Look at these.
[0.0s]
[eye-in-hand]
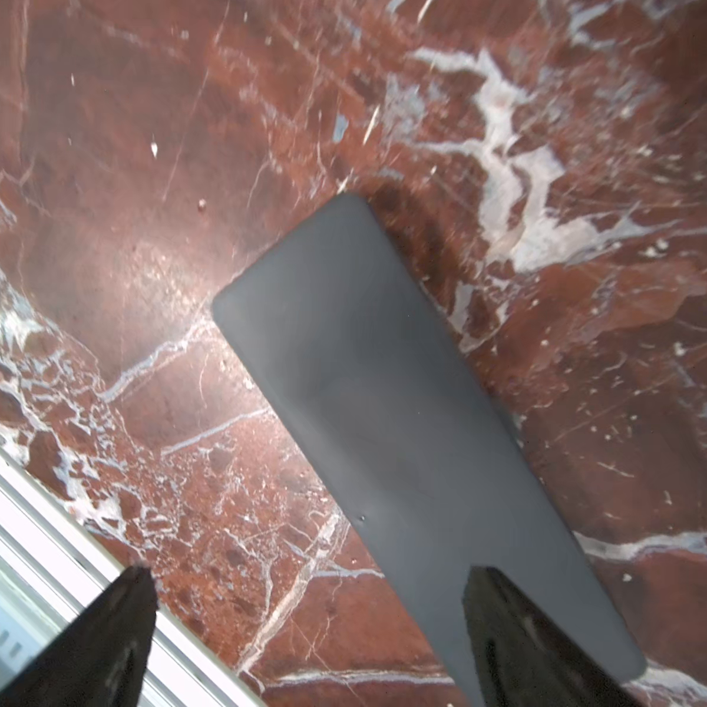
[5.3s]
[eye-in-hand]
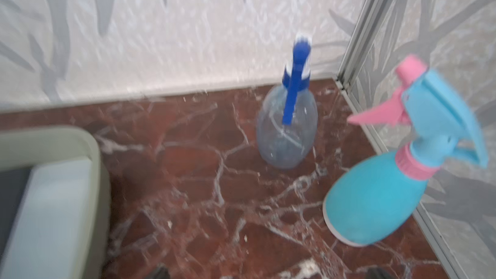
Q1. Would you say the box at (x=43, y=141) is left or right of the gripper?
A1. left

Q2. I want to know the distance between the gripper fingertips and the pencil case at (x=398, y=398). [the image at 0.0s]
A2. 2.6 inches

